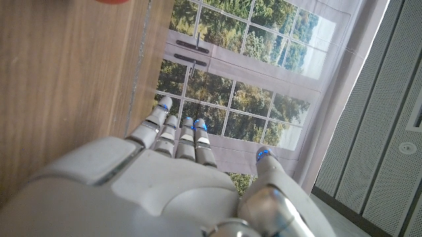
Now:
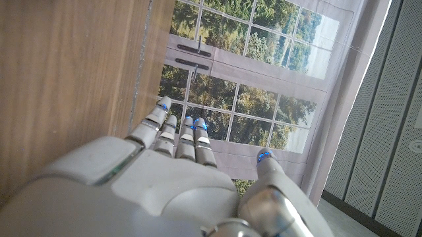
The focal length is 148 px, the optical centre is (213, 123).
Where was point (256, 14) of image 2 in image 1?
[254, 13]
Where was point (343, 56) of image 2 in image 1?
[338, 58]
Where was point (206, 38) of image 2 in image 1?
[204, 35]
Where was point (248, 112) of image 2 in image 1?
[243, 109]
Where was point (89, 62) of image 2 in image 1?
[93, 60]
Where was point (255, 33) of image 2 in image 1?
[253, 31]
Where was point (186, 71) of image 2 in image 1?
[184, 66]
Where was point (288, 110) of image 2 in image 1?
[282, 108]
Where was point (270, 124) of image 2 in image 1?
[264, 121]
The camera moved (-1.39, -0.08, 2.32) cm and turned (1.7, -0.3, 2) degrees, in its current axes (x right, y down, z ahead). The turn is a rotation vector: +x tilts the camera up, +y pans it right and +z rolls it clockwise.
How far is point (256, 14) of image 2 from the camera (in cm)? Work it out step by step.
Match in image 1: (254, 13)
Lens distortion: small, but non-square pixels can throw off triangulation
Depth by eye ≈ 57.3 cm
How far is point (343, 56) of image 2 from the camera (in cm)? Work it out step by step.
Match in image 1: (338, 58)
Lens distortion: small, but non-square pixels can throw off triangulation
Depth by eye ≈ 66.9 cm
